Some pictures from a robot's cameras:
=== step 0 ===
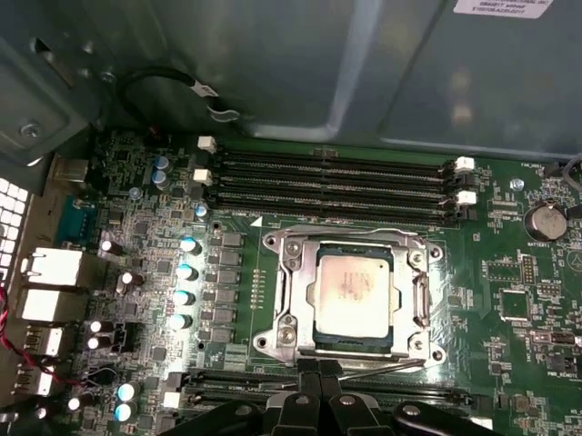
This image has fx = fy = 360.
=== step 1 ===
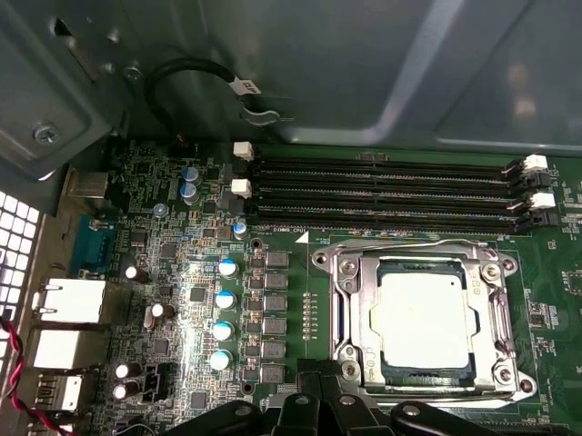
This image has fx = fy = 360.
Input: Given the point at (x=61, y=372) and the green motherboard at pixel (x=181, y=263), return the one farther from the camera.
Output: green motherboard at pixel (x=181, y=263)
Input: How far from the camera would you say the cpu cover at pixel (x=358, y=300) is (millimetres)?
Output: 167
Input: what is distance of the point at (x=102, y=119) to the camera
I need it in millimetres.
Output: 137
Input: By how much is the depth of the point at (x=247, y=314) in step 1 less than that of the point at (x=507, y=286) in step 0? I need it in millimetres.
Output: 34
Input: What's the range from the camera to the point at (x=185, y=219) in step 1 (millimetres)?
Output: 182
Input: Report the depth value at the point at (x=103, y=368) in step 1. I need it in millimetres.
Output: 159
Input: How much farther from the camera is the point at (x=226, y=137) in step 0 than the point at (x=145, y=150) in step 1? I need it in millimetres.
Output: 31
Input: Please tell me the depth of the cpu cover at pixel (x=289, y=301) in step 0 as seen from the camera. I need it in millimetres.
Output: 194
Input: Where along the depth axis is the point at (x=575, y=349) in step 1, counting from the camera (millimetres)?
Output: 169
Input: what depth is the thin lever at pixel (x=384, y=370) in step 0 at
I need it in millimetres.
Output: 188
